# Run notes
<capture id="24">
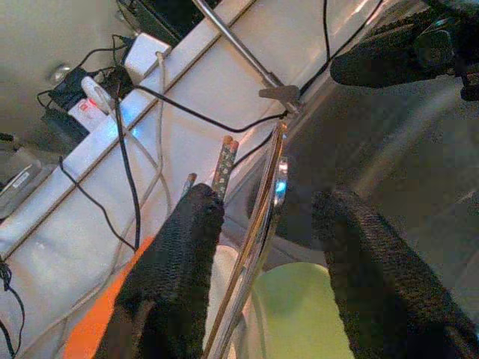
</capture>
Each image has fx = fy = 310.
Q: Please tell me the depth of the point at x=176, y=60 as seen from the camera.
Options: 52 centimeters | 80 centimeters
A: 52 centimeters
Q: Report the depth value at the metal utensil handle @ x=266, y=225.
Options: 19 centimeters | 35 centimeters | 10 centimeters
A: 10 centimeters
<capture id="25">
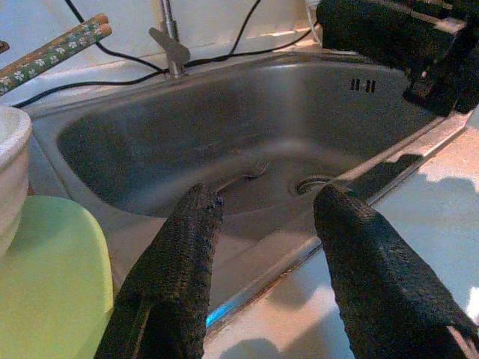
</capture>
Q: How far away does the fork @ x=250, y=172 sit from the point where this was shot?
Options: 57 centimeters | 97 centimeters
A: 57 centimeters
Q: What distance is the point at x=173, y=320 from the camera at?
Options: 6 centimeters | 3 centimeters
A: 6 centimeters
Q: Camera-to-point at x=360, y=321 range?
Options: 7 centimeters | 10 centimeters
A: 7 centimeters
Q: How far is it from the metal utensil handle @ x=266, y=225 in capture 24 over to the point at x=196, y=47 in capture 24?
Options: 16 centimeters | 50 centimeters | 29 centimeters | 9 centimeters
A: 50 centimeters
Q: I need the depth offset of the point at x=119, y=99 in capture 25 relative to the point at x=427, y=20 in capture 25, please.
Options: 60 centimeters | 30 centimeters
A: 30 centimeters
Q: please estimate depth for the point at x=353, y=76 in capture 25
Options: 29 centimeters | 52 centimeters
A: 52 centimeters
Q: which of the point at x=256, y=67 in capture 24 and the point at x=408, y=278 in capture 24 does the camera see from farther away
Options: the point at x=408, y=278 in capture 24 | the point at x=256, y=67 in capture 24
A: the point at x=256, y=67 in capture 24
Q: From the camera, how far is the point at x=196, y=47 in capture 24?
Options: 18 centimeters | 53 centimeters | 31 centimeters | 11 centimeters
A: 53 centimeters
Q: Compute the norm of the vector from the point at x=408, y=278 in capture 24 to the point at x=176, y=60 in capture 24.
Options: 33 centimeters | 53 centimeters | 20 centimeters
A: 53 centimeters
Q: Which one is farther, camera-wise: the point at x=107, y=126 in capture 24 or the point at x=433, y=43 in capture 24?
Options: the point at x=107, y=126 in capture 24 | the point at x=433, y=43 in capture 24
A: the point at x=107, y=126 in capture 24
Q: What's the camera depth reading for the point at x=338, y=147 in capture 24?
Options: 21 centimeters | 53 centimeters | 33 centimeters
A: 53 centimeters
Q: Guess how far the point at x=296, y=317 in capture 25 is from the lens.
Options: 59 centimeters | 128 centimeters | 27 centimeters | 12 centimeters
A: 12 centimeters
